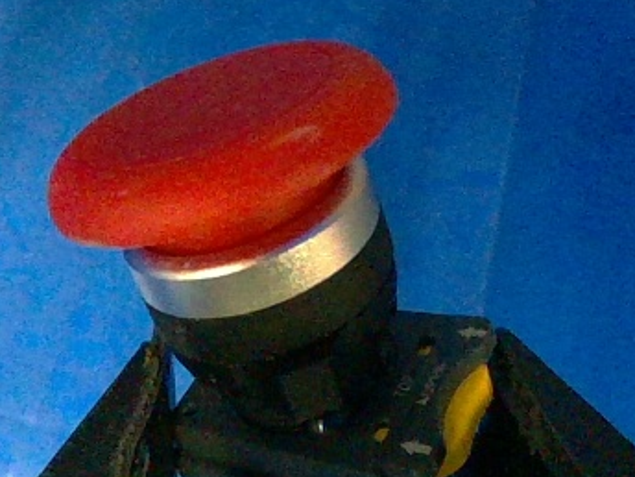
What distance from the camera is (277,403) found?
0.079 metres

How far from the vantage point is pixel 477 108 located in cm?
34.0

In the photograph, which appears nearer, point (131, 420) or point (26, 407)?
point (131, 420)

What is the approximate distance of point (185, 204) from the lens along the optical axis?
66 millimetres

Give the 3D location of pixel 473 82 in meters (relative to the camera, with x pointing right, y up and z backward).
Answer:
(0.072, 0.073, -0.343)

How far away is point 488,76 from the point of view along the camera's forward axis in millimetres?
346

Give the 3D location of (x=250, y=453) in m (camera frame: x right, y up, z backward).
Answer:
(-0.008, -0.024, -0.083)

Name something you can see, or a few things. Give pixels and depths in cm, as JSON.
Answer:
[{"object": "red button", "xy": [229, 139], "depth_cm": 6.8}]

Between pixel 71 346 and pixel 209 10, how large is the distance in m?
0.154

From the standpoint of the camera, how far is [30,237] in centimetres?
26.2

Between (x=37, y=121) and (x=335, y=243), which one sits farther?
(x=37, y=121)

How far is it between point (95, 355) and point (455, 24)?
221 mm

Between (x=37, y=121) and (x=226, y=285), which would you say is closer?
(x=226, y=285)

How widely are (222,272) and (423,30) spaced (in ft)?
0.964

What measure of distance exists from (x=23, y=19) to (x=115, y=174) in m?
0.249

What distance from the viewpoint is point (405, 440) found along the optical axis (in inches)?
3.04

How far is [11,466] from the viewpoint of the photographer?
0.240 m

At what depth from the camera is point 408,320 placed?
0.091 m
